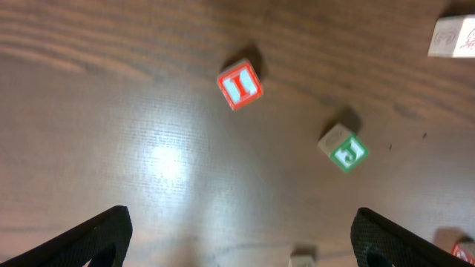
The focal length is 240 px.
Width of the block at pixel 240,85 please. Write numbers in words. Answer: Three centimetres.
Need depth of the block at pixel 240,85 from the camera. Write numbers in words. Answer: Twenty centimetres.
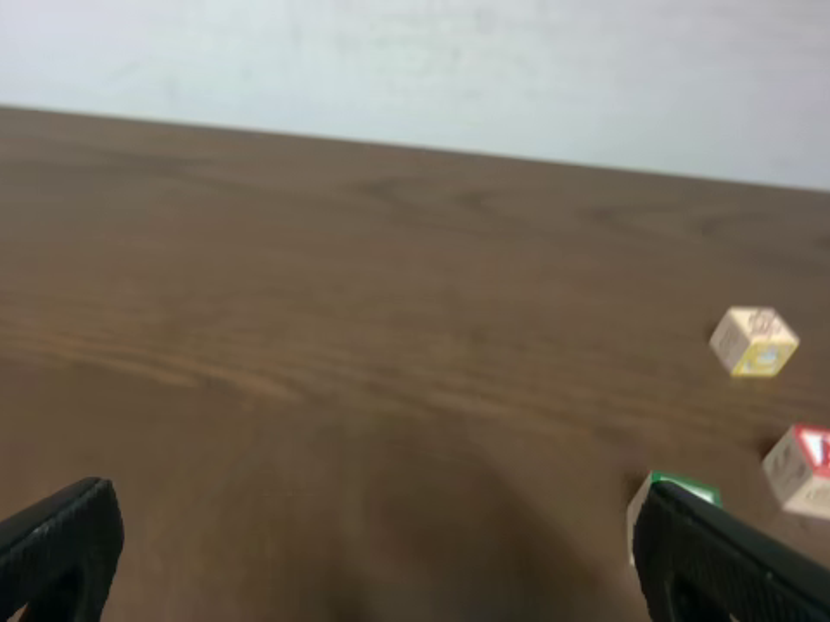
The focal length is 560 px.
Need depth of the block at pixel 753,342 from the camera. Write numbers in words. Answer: Thirty-three centimetres.
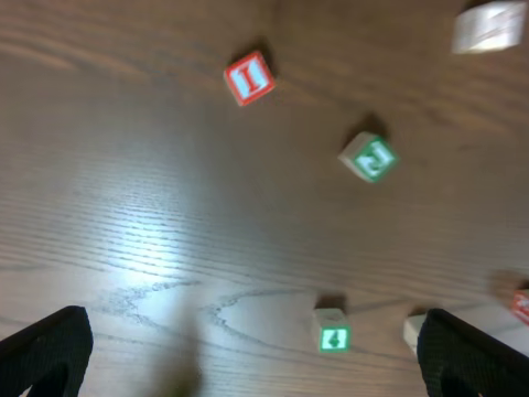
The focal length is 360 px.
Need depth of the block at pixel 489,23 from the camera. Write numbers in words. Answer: Twenty-eight centimetres.
